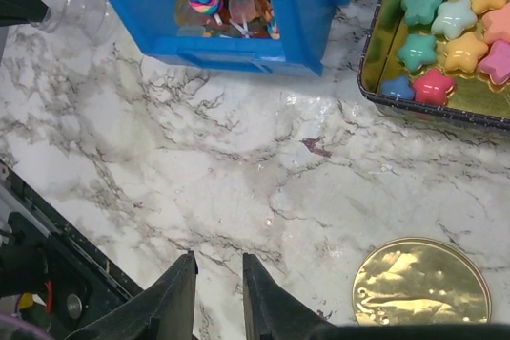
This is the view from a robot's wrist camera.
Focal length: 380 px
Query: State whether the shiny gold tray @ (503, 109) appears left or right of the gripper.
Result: right
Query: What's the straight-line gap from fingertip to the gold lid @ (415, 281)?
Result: roughly 16.0 cm
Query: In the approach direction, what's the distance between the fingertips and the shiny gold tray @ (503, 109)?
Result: roughly 10.8 cm
